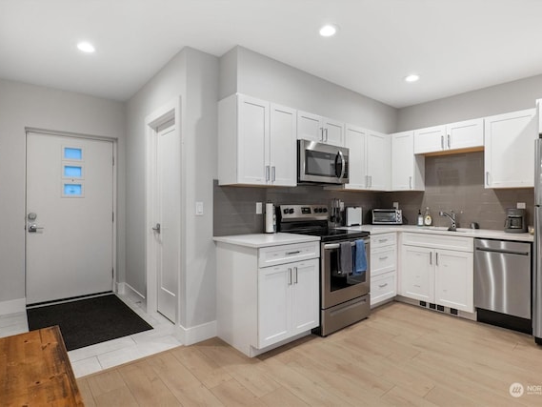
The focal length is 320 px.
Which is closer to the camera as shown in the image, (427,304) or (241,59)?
(241,59)

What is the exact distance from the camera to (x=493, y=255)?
323 cm

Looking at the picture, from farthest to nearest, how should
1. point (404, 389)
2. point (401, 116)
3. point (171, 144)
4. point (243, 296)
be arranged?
1. point (401, 116)
2. point (171, 144)
3. point (243, 296)
4. point (404, 389)

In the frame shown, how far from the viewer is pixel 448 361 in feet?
8.41

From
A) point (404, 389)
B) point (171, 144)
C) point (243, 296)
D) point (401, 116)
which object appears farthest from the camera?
point (401, 116)

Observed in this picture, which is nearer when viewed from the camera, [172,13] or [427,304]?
[172,13]

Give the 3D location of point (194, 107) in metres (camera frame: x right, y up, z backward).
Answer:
(-0.70, 0.89, -2.98)

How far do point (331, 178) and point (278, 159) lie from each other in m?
0.71

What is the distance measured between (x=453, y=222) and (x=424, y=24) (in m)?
2.35

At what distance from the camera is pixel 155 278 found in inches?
146

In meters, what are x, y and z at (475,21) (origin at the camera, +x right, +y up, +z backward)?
(1.65, 1.47, -2.57)

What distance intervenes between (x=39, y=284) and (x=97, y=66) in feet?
8.98

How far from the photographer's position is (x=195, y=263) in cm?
295

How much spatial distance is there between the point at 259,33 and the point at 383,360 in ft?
9.57

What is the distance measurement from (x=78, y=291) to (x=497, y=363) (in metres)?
4.70

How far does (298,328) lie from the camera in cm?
284

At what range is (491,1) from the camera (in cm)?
232

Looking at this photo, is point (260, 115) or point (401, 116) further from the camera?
point (401, 116)

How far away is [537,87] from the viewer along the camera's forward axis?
3561mm

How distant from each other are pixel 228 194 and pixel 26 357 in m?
2.07

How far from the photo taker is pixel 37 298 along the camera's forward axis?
4014 millimetres

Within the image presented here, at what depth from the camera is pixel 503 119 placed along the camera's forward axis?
3.46m

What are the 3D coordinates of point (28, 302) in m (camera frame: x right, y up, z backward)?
(-2.96, -1.21, -3.96)
